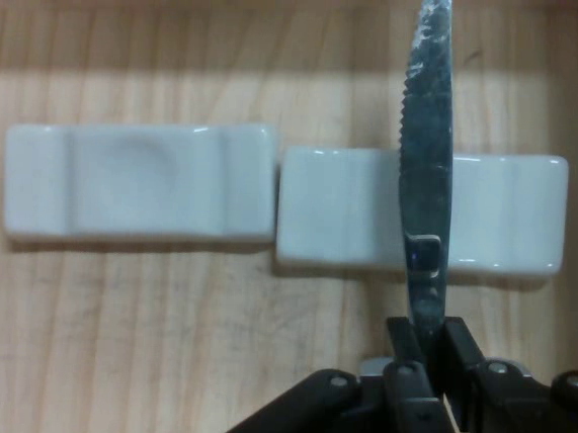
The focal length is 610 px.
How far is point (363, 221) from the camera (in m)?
0.231
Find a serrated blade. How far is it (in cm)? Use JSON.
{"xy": [426, 132], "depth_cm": 17.3}
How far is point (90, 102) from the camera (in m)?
0.268
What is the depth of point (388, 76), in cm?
26.3
